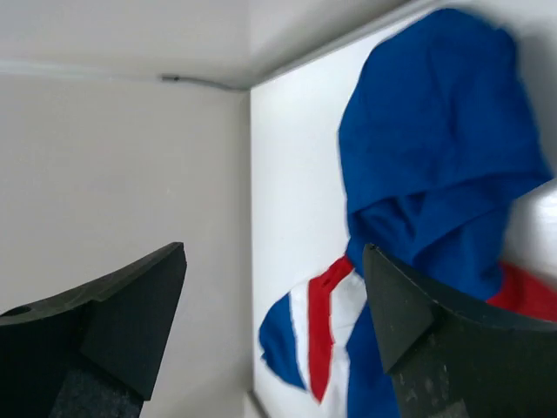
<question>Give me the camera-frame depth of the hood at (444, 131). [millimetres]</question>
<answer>249 millimetres</answer>
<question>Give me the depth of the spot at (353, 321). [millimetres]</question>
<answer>357 millimetres</answer>
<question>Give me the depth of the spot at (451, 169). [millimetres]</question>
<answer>249 millimetres</answer>
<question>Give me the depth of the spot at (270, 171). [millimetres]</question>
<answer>658 millimetres</answer>
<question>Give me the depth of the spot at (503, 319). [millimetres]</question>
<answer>69 millimetres</answer>
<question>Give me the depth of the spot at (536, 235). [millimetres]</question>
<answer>233 millimetres</answer>
